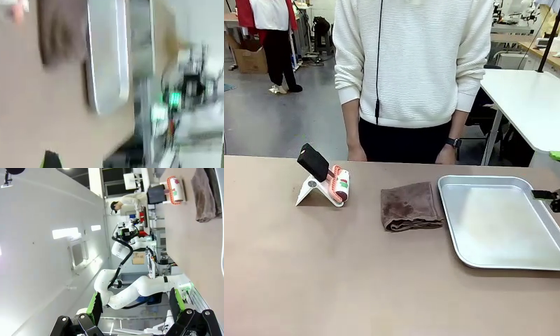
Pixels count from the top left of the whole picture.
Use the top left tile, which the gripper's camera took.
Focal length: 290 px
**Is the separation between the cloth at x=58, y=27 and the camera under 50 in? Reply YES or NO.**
YES

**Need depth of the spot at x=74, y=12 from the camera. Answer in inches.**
25.7

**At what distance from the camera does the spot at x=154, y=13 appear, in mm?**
2254

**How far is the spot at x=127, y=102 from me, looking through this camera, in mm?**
1062

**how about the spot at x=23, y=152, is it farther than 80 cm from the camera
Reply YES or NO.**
NO

